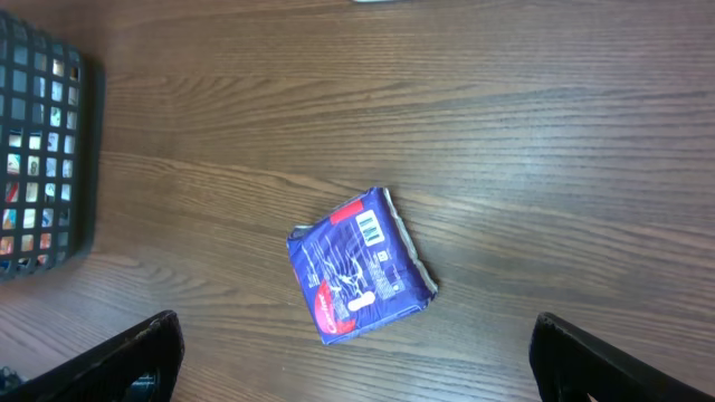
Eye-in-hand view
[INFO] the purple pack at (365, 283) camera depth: 0.356m.
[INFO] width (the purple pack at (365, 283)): 0.126m.
